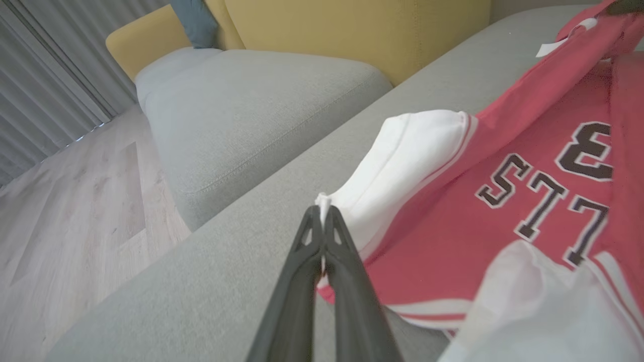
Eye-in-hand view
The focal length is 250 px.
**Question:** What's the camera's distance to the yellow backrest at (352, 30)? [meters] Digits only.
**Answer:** 0.629

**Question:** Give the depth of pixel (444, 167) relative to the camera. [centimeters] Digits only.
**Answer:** 16.5

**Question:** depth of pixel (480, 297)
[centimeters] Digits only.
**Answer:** 14.3

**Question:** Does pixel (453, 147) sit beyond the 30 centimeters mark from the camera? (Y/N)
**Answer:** N

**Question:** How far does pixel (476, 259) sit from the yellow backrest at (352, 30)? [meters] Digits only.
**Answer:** 0.656

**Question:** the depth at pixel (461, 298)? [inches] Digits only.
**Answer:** 6.0

